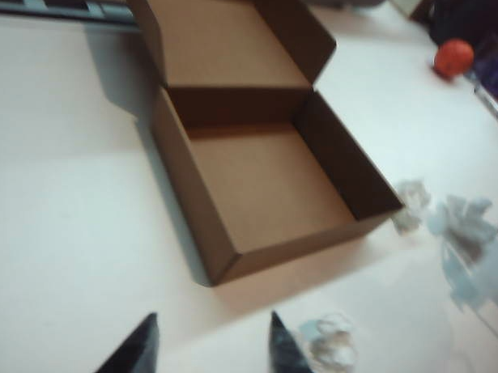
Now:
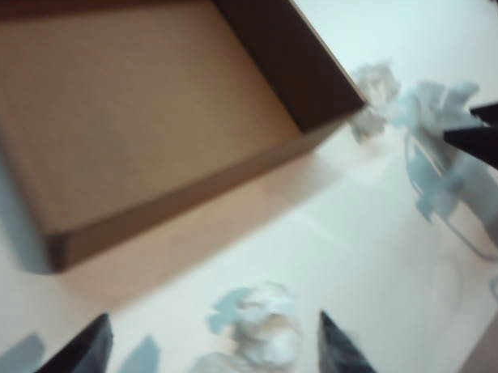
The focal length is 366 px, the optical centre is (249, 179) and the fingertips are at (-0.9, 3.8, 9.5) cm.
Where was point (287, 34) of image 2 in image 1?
[347, 155]
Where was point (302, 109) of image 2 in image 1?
[357, 206]
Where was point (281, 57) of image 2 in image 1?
[343, 170]
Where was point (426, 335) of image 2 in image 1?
out of view
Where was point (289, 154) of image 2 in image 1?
[349, 234]
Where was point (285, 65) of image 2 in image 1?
[346, 175]
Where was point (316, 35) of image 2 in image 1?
[367, 156]
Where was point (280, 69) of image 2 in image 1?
[342, 177]
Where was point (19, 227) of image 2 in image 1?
[193, 256]
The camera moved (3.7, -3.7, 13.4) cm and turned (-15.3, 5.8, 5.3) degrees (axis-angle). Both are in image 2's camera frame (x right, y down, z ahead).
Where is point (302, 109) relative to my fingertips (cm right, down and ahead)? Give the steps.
Same point in image 1: (357, 206)
Lens distortion: small, but there's too little parallax to triangulate reliably
Depth by eye ≈ 29.4 cm
Right of the camera = (x − centre x) × depth / focal length = (302 − 249) × 29.4 / 366 = 4.3 cm
Down from the camera = (y − centre y) × depth / focal length = (109 − 179) × 29.4 / 366 = -5.6 cm
Offset = (right, down, depth) − fingertips = (4.3, -5.6, 29.4) − (-0.9, 3.8, 9.5) = (5.2, -9.4, 19.9) cm
If I closed now, would that point be between the fingertips? no
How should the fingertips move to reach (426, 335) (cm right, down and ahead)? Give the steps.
Same point in image 1: out of view, so can't triangulate
Depth by eye ≈ 26.7 cm
Right of the camera = (x − centre x) × depth / focal length = (426 − 249) × 26.7 / 366 = 12.9 cm
Down from the camera = (y − centre y) × depth / focal length = (335 − 179) × 26.7 / 366 = 11.4 cm
Offset = (right, down, depth) − fingertips = (12.9, 11.4, 26.7) − (-0.9, 3.8, 9.5) = (13.8, 7.6, 17.2) cm
If I closed now, would that point be between the fingertips? no
